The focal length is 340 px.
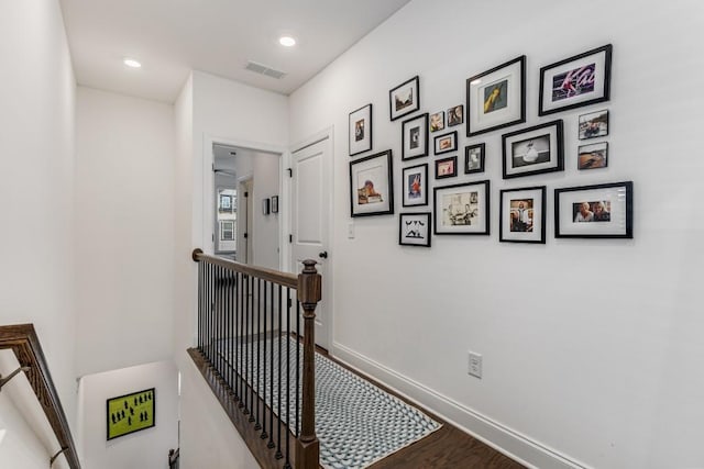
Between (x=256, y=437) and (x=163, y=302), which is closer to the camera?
(x=256, y=437)

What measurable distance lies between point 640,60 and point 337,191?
2.17m

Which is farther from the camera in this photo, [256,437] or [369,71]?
[369,71]

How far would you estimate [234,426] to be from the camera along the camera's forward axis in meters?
2.02

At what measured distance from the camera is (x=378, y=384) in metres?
2.48

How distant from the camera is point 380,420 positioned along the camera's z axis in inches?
79.3

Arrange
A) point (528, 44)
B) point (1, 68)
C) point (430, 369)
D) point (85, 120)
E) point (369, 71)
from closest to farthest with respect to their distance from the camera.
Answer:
point (1, 68) → point (528, 44) → point (430, 369) → point (369, 71) → point (85, 120)

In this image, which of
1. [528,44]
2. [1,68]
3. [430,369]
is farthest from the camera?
[430,369]

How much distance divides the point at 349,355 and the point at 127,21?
3138 millimetres

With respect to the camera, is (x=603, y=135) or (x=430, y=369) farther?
(x=430, y=369)

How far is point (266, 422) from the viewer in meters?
1.93

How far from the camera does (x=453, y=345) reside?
2016 millimetres

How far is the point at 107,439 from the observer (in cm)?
460

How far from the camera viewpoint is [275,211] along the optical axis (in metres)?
4.22

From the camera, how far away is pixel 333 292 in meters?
3.10

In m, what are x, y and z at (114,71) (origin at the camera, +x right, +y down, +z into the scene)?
(-2.34, -1.61, 3.37)

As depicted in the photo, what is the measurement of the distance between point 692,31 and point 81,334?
5.13 meters

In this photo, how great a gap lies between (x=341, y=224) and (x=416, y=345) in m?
1.23

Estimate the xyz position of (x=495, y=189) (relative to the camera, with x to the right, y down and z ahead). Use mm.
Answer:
(766, -241, 1820)

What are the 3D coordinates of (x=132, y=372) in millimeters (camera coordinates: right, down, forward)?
(-3100, 1958, 4820)

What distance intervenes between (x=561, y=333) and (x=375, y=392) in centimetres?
129

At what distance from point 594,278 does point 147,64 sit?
3888 mm

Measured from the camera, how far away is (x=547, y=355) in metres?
1.61
